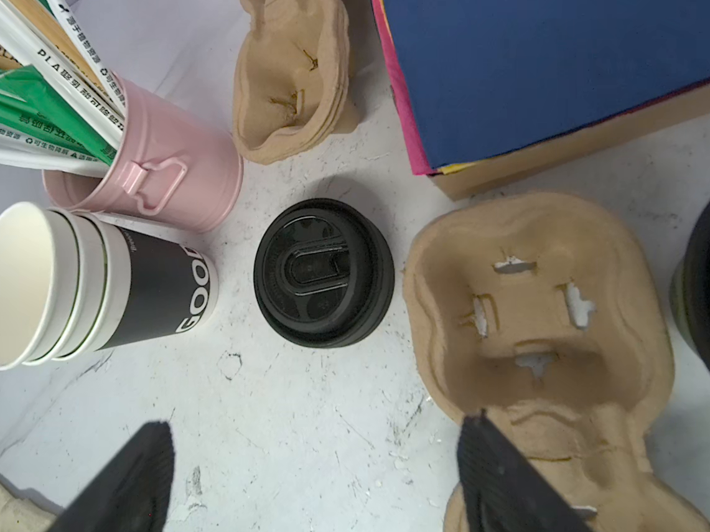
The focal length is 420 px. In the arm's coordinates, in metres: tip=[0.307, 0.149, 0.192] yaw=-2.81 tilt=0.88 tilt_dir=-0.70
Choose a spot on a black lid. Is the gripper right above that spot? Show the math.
Black lid: pixel (324, 257)
Going straight down, the gripper lands at: (463, 379)
Offset right in the image: about -0.076 m
Offset up in the image: about 0.063 m
Image right, in the arm's axes = (cos(yaw), sin(yaw)) = (cos(-2.81), sin(-2.81)) = (-0.946, -0.326)
Image up, in the arm's axes = (-sin(yaw), cos(yaw)) = (0.326, -0.946)
Move = offset right * image right + offset up * image up = -0.076 * (-0.946, -0.326) + 0.063 * (0.326, -0.946) = (0.092, -0.035) m
Target = tip + move = (0.307, 0.149) + (0.092, -0.035) = (0.399, 0.114) m
Distance to move = sqrt(0.092^2 + (-0.035)^2) = 0.098 m
Lined up (within 0.02 m)? 0.098 >= 0.02, so no
